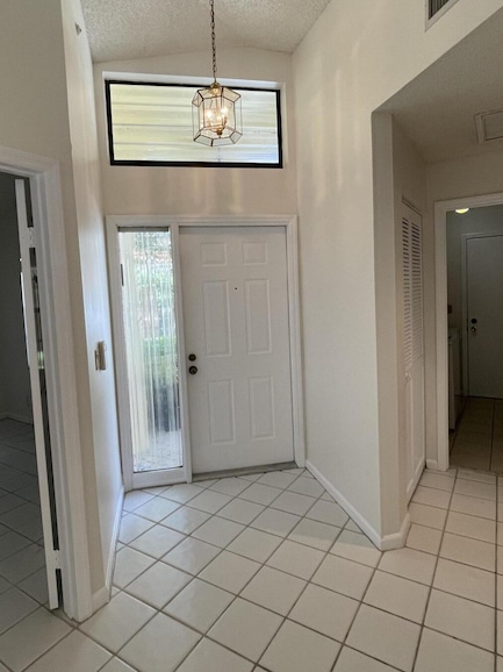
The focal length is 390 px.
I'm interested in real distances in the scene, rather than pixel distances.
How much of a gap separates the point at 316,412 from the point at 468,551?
1.25m

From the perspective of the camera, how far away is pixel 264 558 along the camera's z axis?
7.44 feet

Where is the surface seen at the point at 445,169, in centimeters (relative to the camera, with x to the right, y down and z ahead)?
(145, -127, 299)

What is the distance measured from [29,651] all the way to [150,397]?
166cm

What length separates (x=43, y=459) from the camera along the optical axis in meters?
1.82

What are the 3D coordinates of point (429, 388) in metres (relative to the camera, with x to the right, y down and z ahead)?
(1.39, 0.40, 3.20)

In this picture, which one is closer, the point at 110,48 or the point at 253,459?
the point at 110,48

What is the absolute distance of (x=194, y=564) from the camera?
2.23 m

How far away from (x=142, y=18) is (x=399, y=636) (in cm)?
360

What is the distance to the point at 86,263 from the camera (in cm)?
198

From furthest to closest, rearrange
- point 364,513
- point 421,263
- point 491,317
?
point 491,317, point 421,263, point 364,513

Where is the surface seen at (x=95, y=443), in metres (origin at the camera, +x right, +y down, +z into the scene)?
(-0.80, 0.54, 2.00)

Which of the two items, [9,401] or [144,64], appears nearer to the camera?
[144,64]

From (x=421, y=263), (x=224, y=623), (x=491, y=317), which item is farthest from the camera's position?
(x=491, y=317)

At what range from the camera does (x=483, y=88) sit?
1.83 meters

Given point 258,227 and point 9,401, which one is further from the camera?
point 9,401

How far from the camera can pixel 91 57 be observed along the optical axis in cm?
264

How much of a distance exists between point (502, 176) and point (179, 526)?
3271 mm

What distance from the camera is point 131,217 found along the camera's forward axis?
2.84m

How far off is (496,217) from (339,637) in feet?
15.9

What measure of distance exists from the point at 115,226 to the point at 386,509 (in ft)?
8.40

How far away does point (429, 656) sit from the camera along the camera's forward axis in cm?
167

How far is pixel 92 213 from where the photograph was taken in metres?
2.29
